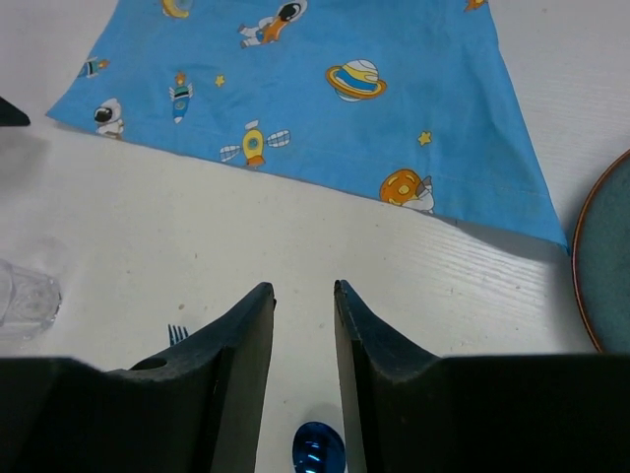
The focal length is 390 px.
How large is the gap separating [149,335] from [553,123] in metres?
0.373

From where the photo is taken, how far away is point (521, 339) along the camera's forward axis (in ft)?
0.855

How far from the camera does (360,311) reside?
0.356 ft

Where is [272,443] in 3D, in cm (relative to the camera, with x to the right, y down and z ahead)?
(-3.4, 15.3, 28.9)

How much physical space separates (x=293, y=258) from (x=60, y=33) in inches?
17.47

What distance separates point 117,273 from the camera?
368 mm

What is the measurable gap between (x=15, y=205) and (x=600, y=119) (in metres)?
0.568

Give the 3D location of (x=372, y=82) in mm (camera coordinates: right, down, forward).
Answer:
(49, -137, 340)

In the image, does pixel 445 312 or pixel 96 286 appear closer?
pixel 445 312

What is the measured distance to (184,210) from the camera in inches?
14.30

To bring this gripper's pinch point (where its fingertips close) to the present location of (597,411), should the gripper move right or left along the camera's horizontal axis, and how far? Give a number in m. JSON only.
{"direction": "right", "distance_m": 0.027}

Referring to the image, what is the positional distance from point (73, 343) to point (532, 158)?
16.36 inches

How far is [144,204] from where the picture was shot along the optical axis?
14.91 inches

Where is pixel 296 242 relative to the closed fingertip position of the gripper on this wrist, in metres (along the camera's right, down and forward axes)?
(-0.011, -0.016, 0.174)

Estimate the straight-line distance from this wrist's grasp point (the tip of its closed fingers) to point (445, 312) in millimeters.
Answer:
165

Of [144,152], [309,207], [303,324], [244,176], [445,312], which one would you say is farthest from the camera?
[144,152]

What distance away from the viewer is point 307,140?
34.4 cm

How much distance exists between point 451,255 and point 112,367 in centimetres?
30.4

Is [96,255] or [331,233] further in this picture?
[96,255]

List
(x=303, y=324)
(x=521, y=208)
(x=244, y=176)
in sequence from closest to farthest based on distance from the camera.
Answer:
1. (x=521, y=208)
2. (x=303, y=324)
3. (x=244, y=176)

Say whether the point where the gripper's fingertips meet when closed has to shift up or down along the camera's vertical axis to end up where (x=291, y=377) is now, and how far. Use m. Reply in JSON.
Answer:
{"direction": "down", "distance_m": 0.087}

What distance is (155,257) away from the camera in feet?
1.179

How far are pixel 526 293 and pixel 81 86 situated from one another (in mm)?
507

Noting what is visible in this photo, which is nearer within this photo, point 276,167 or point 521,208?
point 521,208

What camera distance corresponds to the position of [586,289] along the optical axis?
0.240m

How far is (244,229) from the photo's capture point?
13.40 inches

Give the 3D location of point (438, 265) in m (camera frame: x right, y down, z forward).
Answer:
(0.090, 0.019, 0.288)
